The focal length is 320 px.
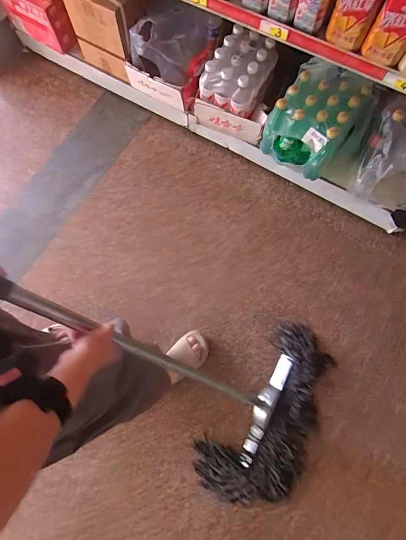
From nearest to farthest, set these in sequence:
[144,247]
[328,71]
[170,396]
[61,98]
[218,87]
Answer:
1. [328,71]
2. [218,87]
3. [170,396]
4. [144,247]
5. [61,98]

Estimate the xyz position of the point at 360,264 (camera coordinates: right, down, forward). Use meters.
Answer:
(0.560, -0.025, 1.132)

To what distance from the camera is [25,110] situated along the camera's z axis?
134.5cm

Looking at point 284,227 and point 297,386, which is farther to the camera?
point 284,227

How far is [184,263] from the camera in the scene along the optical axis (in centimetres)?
118.2

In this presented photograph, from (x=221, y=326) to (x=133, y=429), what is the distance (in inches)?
17.05

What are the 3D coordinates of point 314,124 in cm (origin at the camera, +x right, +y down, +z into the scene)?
(31.1, -41.1, 86.1)

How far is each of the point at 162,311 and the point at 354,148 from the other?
2.783ft

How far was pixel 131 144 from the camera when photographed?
128.7cm

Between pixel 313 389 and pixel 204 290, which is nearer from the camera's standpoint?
pixel 313 389

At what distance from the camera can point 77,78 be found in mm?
1358

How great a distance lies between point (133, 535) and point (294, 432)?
56.3cm

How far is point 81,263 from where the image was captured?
3.915 ft

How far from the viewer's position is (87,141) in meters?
1.269

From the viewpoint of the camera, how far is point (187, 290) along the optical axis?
1.166 meters

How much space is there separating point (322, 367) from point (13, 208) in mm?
1292

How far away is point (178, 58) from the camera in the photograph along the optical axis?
100.5 cm

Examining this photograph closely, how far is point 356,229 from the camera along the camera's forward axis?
115.5 cm

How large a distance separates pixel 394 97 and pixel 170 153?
797mm

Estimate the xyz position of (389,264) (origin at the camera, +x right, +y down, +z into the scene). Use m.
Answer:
(0.657, -0.025, 1.122)

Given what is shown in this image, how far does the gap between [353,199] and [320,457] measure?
852 mm

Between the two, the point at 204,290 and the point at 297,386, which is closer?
the point at 297,386

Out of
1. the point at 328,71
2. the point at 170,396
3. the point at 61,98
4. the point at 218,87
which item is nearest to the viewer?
the point at 328,71
